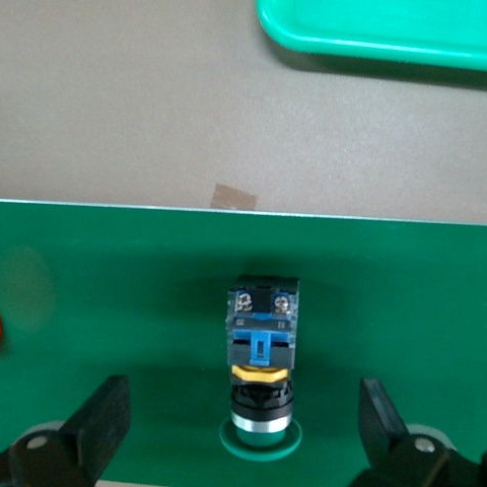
the green-capped button at x=261, y=365 offset above or below gripper aim (wrist camera):
up: 0.012 m
depth at the green-capped button at x=261, y=365:
0.159 m
sideways alignment to the green-capped button at x=261, y=365:
right: 0.006 m
